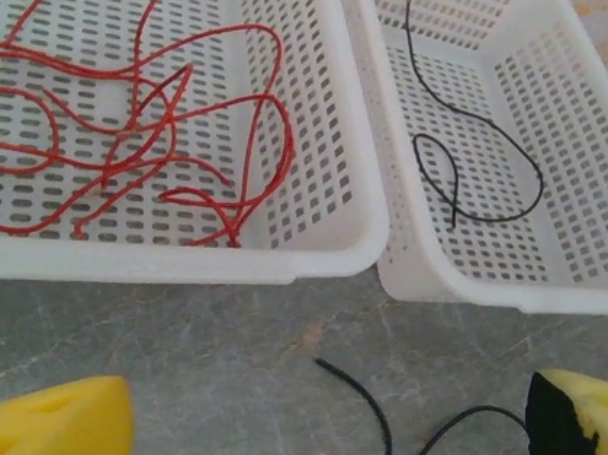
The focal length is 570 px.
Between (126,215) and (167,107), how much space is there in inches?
3.17

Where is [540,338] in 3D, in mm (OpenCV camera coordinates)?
(195, 91, 469)

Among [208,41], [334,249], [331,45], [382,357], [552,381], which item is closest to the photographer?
[552,381]

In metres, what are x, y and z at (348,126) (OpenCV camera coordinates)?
(0.027, -0.060, 0.335)

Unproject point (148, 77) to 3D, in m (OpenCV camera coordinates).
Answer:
(-0.112, -0.108, 0.408)

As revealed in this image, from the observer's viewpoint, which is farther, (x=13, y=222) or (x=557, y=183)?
(x=557, y=183)

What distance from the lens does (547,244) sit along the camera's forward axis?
0.51 m

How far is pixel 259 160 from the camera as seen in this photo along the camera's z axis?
1.321ft

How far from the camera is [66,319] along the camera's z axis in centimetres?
32.0

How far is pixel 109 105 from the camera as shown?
1.257 feet

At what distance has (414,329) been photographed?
0.42m

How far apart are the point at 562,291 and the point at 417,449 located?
0.14 metres

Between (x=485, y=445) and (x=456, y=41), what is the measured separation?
39.1 cm

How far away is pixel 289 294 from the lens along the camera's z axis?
0.39 metres

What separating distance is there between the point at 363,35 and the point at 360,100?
7.4 centimetres

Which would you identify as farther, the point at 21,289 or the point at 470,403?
the point at 470,403

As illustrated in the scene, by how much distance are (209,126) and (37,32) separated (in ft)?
0.43

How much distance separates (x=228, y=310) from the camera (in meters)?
0.36

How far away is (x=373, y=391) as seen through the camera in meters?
0.38

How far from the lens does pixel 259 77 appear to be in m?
0.42

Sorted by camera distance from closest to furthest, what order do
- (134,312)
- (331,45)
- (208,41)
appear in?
(134,312)
(331,45)
(208,41)

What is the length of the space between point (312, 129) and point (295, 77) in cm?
4.9

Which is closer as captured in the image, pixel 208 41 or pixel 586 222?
pixel 208 41
